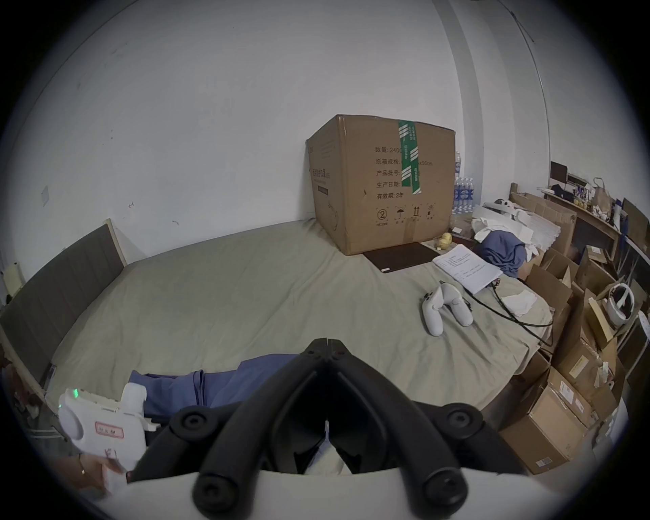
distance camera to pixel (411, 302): 45.2 centimeters.
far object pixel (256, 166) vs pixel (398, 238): Pixel (256, 166).
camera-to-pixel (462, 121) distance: 118.4 centimeters.
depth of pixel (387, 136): 54.1 centimeters.
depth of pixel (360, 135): 52.5 centimeters.
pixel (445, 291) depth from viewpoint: 41.1 centimeters.
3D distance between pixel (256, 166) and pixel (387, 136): 78.2 centimeters.
